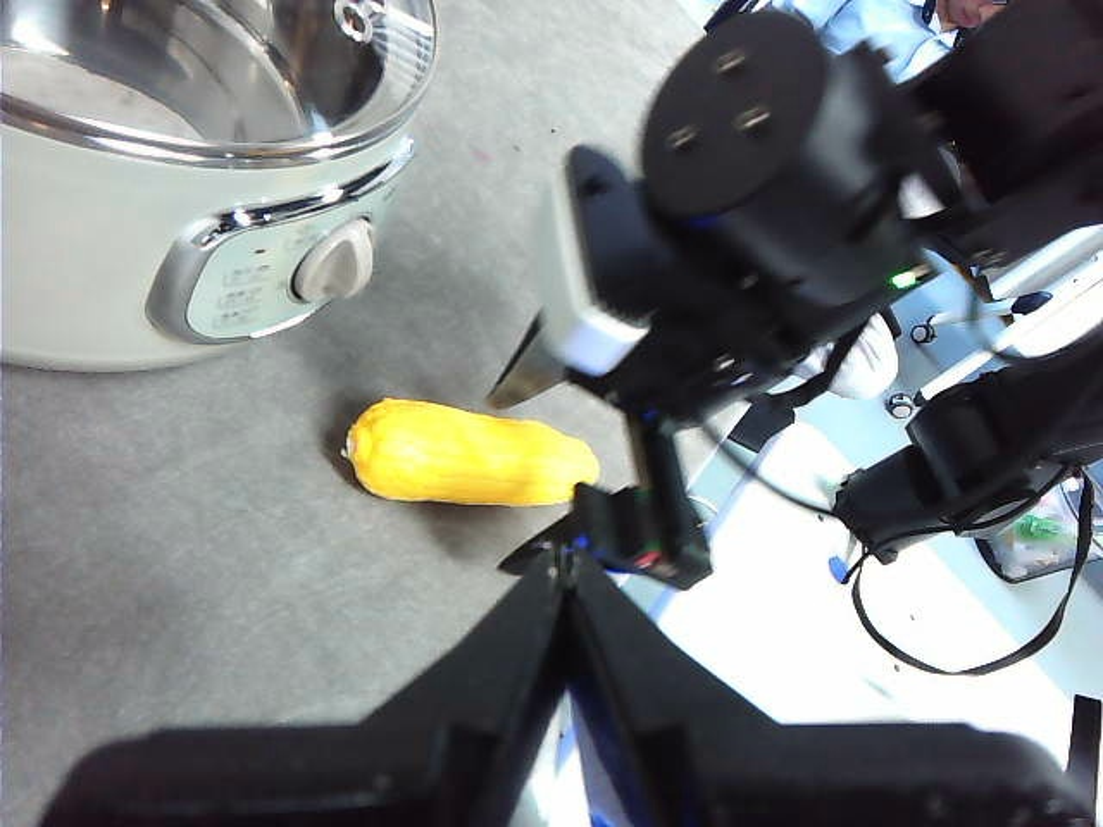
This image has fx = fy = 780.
Query: Locate a pot with one point.
Result: [209, 259]
Query: Quick one: depth of the lid at pixel [209, 71], in millimeters? Number only.
Result: 379
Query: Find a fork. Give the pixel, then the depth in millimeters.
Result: Not in frame.
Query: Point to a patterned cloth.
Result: Not found.
Query: At which pixel can you see the corn, and how far away, in millimeters?
Result: [467, 455], 354 millimeters
